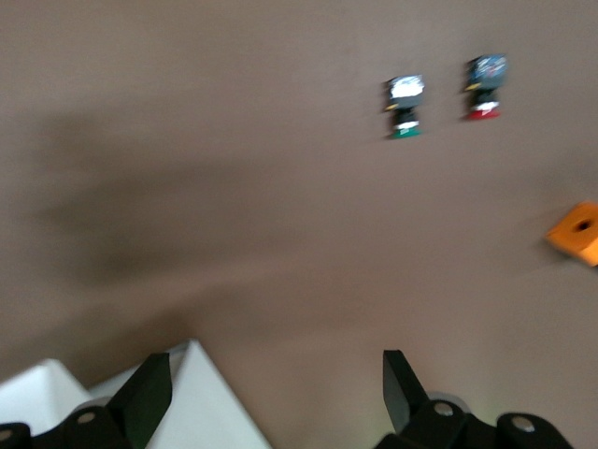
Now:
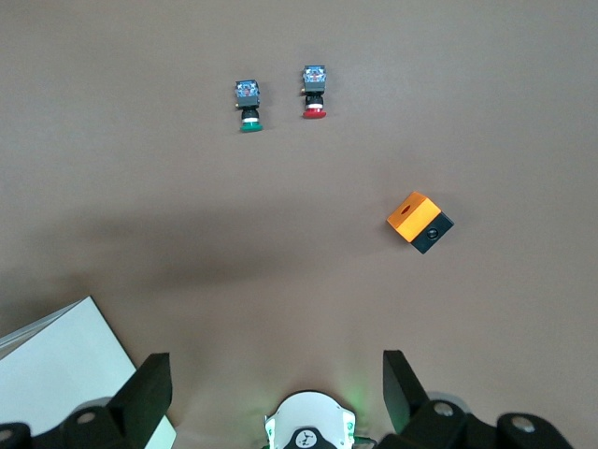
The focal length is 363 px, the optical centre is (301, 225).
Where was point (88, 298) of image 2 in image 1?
[197, 343]
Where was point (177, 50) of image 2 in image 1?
[316, 37]
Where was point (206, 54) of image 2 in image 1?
[352, 43]
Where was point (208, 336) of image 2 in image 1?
[332, 374]
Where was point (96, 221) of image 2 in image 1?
[204, 251]
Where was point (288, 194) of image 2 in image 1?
[438, 210]
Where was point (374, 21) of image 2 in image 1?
out of view
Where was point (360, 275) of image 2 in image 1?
[510, 298]
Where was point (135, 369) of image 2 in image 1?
[246, 417]
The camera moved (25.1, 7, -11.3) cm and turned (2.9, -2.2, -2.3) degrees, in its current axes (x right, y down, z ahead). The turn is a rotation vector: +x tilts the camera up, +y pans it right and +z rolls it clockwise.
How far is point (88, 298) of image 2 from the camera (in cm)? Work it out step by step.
Same point in image 1: (197, 343)
Lens distortion: small
Without the rotation = (197, 343) rotated by (-2.9, 2.2, 2.3) degrees = (205, 358)
Shift in x = 205 − 88 = 117 px
Pixels from centre = 205 − 301 = -96 px
Depth = (focal length × move right − pixels from centre × move ahead) / shift = (363 × 25.1 − (-96) × (-11.3)) / 117 = (9111.3 − 1084.8) / 117 = 8026.5 / 117 = 68.6 cm
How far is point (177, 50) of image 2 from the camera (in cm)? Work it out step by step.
Same point in image 1: (316, 37)
Lens distortion: small
Without the rotation = (316, 37) rotated by (-2.9, 2.2, 2.3) degrees = (336, 60)
Shift in x = 336 − 177 = 159 px
Pixels from centre = 336 − 301 = 35 px
Depth = (focal length × move right − pixels from centre × move ahead) / shift = (363 × 25.1 − 35 × (-11.3)) / 159 = (9111.3 − (-395.5)) / 159 = 9506.8 / 159 = 59.8 cm
